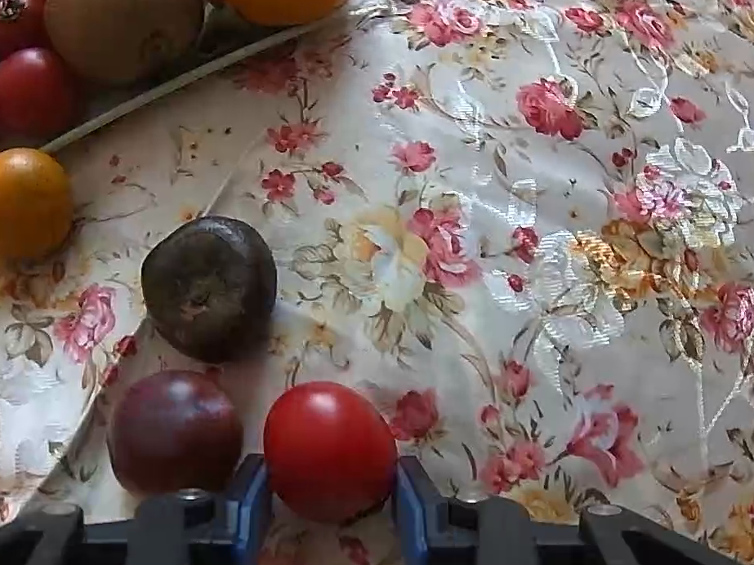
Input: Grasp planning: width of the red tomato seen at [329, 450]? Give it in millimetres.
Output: 28 millimetres.
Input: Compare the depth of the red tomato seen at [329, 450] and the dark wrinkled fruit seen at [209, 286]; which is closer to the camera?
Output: The red tomato.
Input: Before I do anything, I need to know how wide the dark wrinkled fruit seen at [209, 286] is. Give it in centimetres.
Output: 3.9 centimetres.
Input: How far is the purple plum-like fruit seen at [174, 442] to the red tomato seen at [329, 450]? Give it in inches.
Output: 1.7 inches.
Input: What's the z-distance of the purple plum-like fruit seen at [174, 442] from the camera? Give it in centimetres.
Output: 14.5 centimetres.
